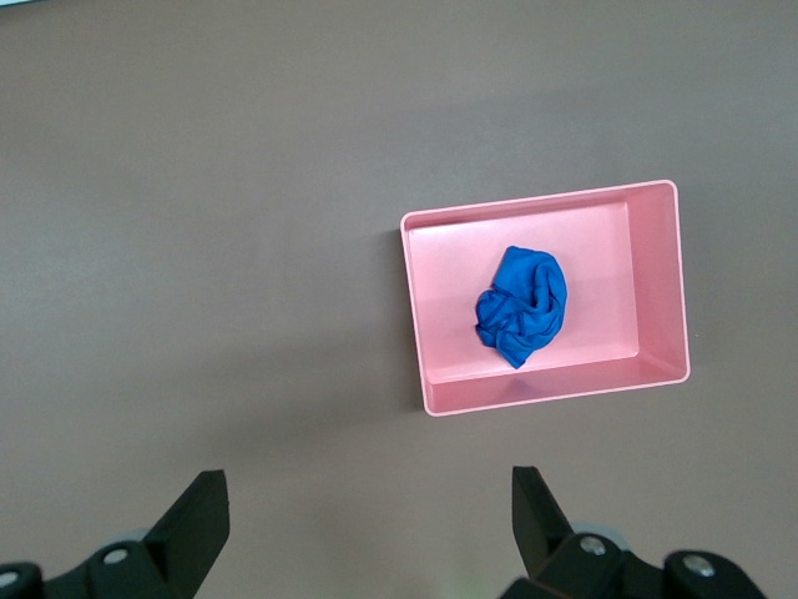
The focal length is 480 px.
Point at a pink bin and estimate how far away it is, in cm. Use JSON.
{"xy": [611, 237], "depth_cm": 65.3}
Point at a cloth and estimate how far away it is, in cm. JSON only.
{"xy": [521, 311], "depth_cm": 61.8}
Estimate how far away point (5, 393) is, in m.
0.665
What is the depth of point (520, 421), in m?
0.680
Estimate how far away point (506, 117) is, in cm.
63.7
